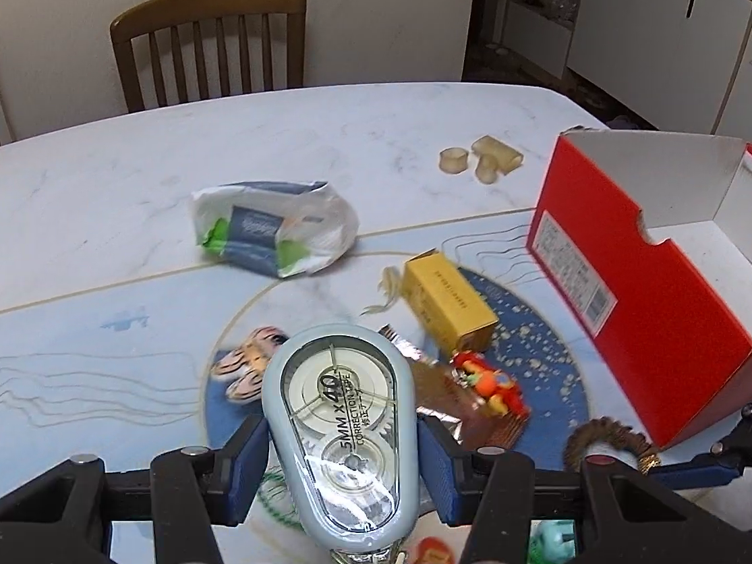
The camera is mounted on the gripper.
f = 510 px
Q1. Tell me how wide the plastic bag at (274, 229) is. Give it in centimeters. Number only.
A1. 6.9

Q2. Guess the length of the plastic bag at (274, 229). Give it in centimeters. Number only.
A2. 12.1

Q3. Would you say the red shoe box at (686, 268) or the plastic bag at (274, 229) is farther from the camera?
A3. plastic bag

